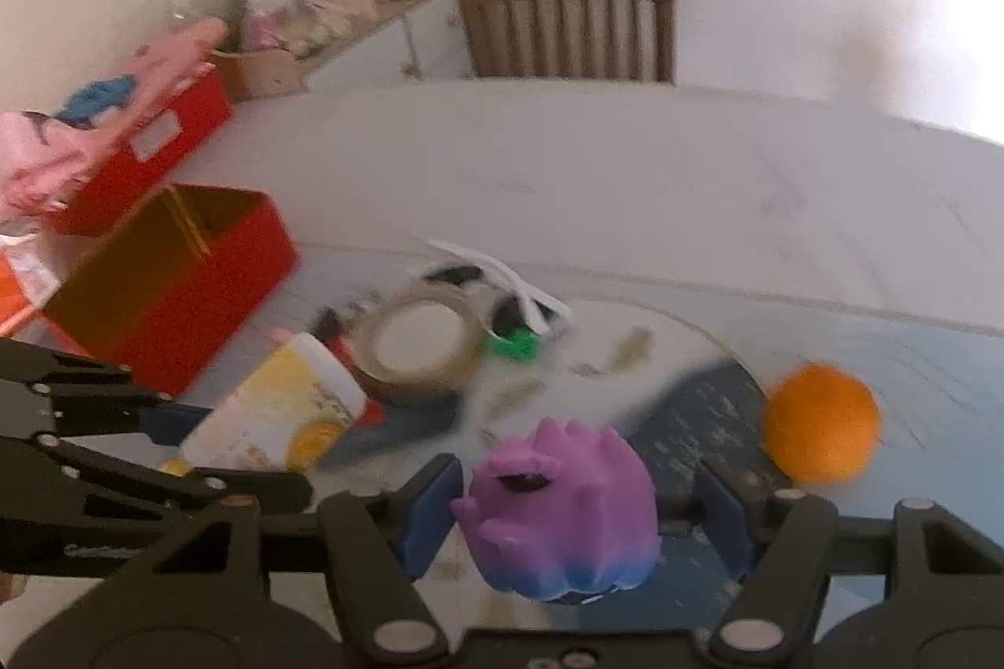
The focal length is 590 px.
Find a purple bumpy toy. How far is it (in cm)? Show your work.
Pixel: (555, 516)
Edge pixels: (471, 553), (649, 477)
Apparent size = √((649 - 471)² + (553 - 477)²) = 194 px
Actual size ≈ 4.2 cm
Distance from the camera = focal length × actual size / apparent size = 590 × 4.2 / 194 = 12.8 cm
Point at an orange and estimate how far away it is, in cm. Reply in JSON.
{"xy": [822, 420], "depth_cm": 22.7}
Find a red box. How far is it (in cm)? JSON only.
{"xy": [169, 132], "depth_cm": 60.5}
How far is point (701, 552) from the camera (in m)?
0.240
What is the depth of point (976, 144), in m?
0.450
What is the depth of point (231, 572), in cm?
6.3
